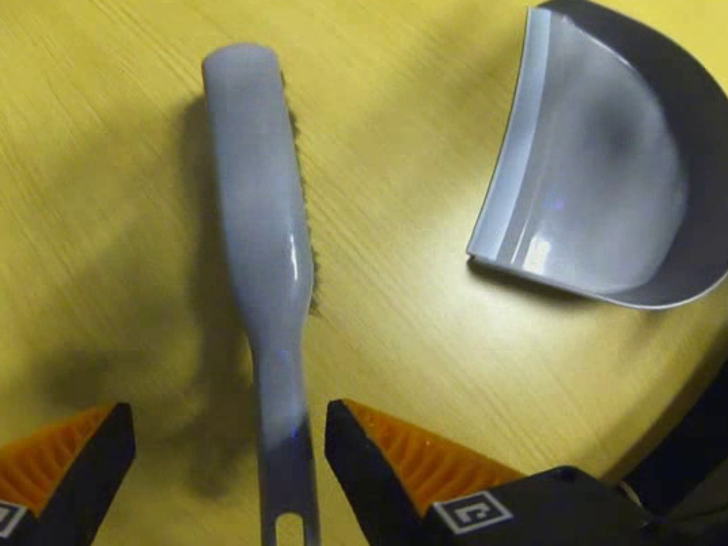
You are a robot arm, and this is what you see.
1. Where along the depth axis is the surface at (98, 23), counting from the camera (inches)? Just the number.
8.0
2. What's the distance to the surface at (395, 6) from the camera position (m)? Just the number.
0.241
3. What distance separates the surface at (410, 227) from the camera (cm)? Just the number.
23.1
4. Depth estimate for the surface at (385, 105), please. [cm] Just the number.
23.5
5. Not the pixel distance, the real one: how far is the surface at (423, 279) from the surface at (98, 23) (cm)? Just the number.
27.6
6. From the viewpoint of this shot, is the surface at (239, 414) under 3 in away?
No
